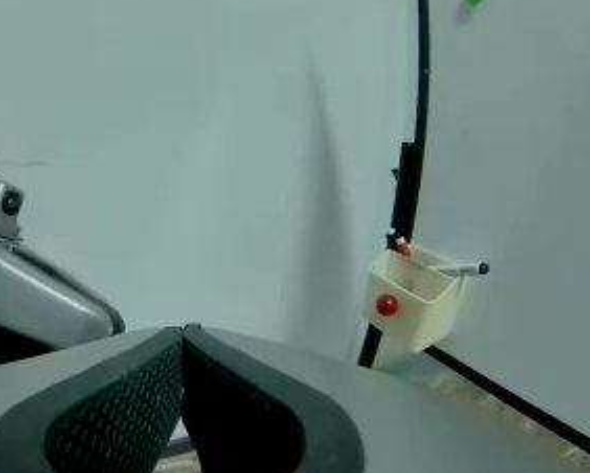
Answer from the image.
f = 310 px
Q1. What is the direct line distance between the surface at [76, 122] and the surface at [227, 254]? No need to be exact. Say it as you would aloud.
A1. fifty-two centimetres

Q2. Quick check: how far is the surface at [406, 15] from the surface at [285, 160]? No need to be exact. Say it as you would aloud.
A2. eighty-one centimetres

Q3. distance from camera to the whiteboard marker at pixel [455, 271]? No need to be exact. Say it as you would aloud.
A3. forty-nine centimetres

